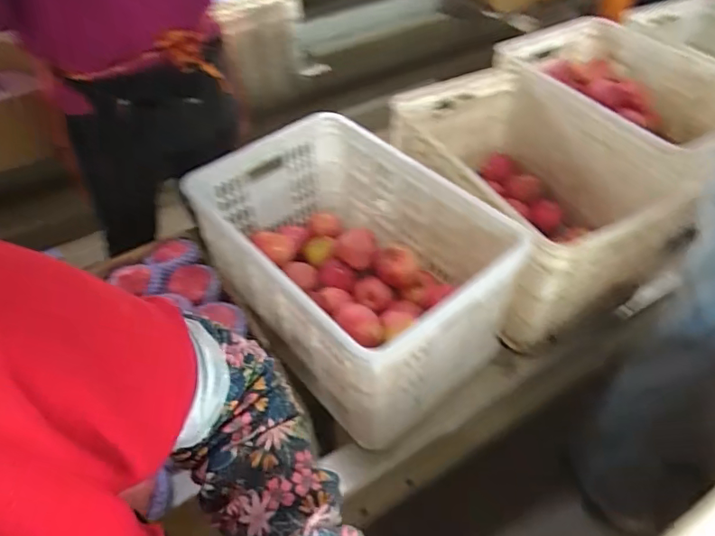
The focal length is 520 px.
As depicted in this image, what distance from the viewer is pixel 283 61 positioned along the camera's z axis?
145.3 cm

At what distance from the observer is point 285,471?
33.5 centimetres

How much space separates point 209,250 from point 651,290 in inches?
36.31

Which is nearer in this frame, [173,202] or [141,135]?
[141,135]

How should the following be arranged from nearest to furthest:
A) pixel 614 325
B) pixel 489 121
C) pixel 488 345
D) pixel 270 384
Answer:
pixel 270 384 → pixel 488 345 → pixel 614 325 → pixel 489 121

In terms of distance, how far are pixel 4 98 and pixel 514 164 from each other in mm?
1209

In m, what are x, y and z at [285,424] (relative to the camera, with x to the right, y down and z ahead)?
(-0.050, 0.109, 0.358)

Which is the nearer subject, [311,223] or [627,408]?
[627,408]

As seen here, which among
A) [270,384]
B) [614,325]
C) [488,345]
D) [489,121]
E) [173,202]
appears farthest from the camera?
[173,202]

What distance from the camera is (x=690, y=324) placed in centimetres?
81.4

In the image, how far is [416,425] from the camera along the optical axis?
0.920 m

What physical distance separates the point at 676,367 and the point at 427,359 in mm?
433

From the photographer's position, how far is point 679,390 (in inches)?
35.66

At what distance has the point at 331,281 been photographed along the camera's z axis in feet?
3.459

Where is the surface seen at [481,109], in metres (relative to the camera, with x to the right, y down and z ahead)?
(0.294, -0.375, 1.222)

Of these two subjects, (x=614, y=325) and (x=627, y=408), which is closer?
(x=627, y=408)

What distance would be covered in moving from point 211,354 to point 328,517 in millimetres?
128

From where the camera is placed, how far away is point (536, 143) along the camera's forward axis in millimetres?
1216

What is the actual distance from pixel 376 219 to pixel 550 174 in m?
0.441

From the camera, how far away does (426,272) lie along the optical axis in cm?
106.7

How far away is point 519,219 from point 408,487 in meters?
0.592

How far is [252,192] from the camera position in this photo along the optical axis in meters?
1.053

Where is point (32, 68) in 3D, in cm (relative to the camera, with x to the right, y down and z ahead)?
(-70.3, -43.3, 112.0)
